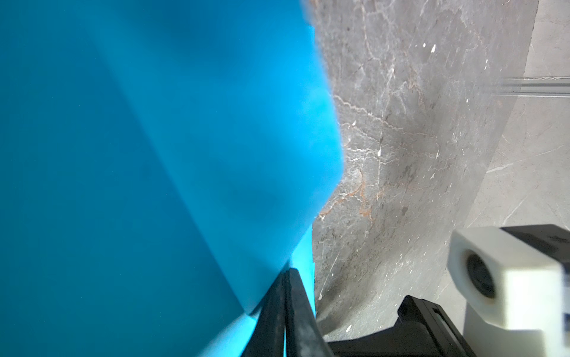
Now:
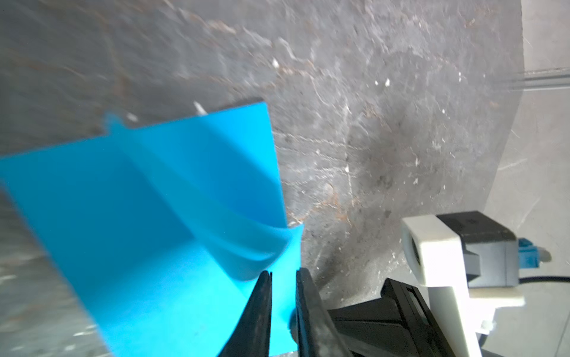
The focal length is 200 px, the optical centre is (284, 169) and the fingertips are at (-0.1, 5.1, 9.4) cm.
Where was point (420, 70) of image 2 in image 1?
[461, 43]
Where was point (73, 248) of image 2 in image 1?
out of view
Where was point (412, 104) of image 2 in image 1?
[447, 84]
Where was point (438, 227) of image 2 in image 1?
[519, 248]
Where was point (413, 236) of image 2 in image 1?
[484, 256]
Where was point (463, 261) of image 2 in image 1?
[561, 296]
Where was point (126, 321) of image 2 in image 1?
out of view
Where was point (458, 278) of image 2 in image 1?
[551, 319]
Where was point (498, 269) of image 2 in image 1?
out of view
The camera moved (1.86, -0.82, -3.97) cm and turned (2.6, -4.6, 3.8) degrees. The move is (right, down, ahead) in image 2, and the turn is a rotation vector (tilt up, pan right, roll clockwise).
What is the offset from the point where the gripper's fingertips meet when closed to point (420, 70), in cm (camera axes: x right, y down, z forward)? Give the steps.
In image 1: (461, 43)
Lens distortion: small
With the camera's turn undone = (461, 43) rotated by (-2.6, 4.6, -3.8) degrees = (477, 34)
Disparity in x = 477 − 420 = 57 px
Pixels from centre = 477 − 284 = 193 px
Depth = (focal length × move right − pixels from centre × move ahead) ÷ disparity = (200 × 1.86 − 193 × (-3.97)) ÷ 57 = (372 − (-766.21)) ÷ 57 = 1138.21 ÷ 57 = 20.0 cm
Right of the camera ≈ 13.7 cm
Down from the camera ≈ -9.2 cm
Offset = (right, down, depth) − fingertips = (13.7, -9.2, 20.0) − (-0.1, 5.1, 9.4) = (13.8, -14.3, 10.6) cm
Would closing now pinch that exact spot? no
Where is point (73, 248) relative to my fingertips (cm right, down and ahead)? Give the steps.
In image 1: out of view, so can't triangulate
Depth by eye ≈ 7.5 cm
Right of the camera ≈ -8.0 cm
Down from the camera ≈ 2.8 cm
Offset = (right, down, depth) − fingertips = (-8.0, 2.8, 7.5) − (-0.1, 5.1, 9.4) = (-7.9, -2.3, -1.9) cm
Would closing now pinch that exact spot? no
